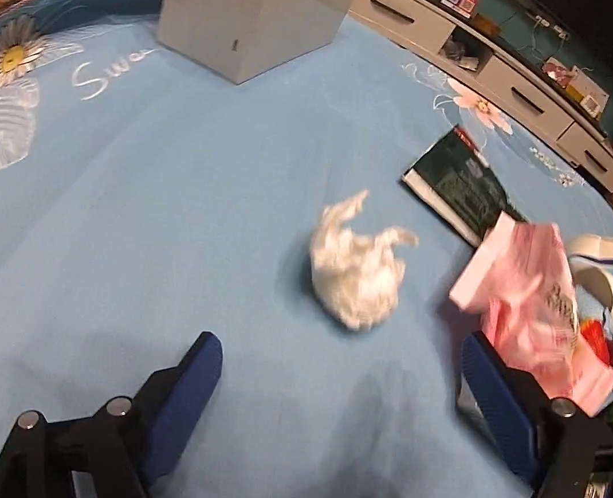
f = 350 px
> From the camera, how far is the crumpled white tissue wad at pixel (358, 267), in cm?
The depth is 14.6cm.
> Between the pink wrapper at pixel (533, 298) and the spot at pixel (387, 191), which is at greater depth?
The more distant is the spot at pixel (387, 191).
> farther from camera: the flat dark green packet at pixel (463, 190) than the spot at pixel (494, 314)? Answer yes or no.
yes
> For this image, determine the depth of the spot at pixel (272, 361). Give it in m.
I'd say 0.140m.
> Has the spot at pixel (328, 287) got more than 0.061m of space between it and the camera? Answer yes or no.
yes
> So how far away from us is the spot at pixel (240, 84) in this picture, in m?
About 0.243m from the camera.
